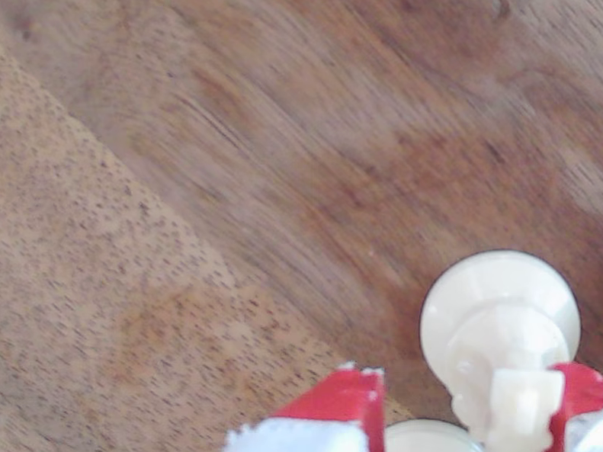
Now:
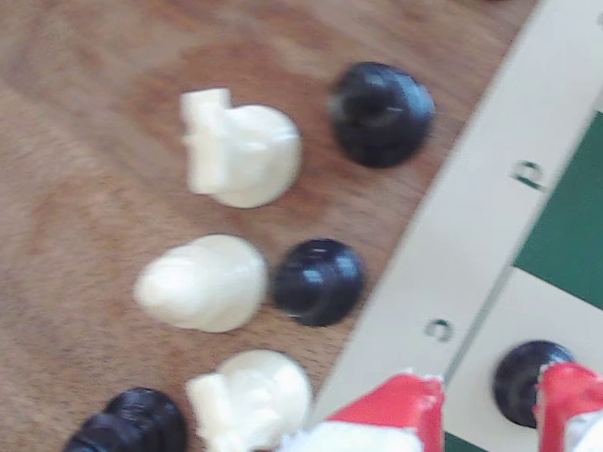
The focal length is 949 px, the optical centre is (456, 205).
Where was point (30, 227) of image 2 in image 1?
[107, 341]
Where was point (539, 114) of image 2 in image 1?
out of view
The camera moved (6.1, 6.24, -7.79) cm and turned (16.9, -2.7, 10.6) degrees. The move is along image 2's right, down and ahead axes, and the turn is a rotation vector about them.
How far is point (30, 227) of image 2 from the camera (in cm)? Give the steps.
Match in image 1: (107, 341)
Lens distortion: too large to triangulate
Depth by eye ≈ 20.0 cm
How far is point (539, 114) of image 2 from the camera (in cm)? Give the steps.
Match in image 1: out of view, so can't triangulate
Depth by eye ≈ 19.7 cm
